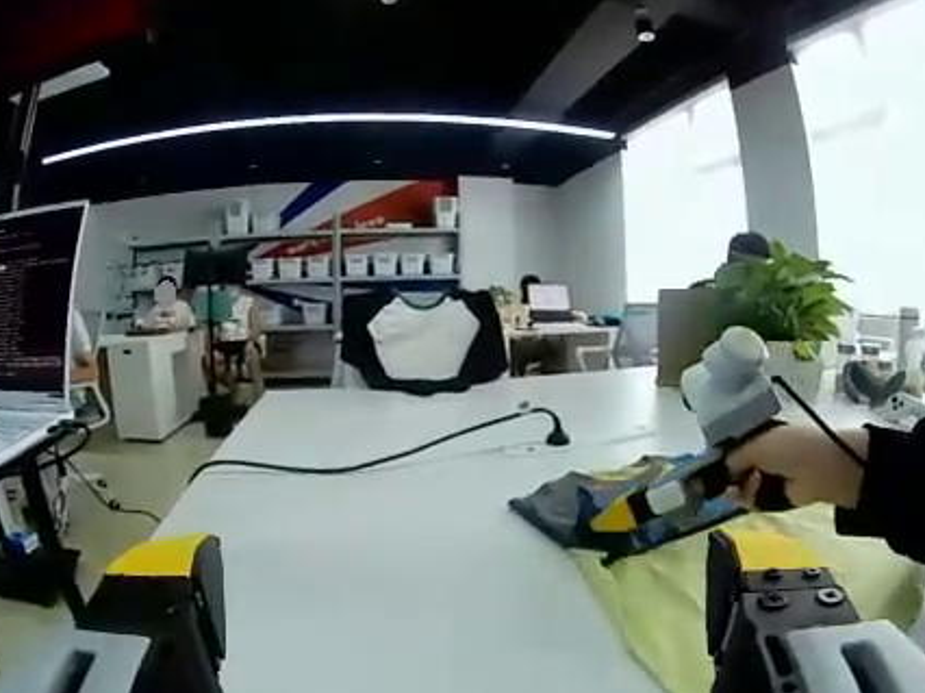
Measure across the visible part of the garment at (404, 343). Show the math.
True span: about 45.7 cm
Edge pixels: (344, 343), (502, 343)
Span in the image = 502 - 344 = 158 px
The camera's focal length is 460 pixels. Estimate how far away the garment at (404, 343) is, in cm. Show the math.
Depth = focal length * true span / span in the image = 460 * 45.7 / 158 = 133.1 cm
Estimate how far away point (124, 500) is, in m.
1.78
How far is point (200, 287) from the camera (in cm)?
348.2
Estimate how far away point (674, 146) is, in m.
3.59
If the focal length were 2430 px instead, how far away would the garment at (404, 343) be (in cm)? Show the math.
Depth = focal length * true span / span in the image = 2430 * 45.7 / 158 = 702.9 cm
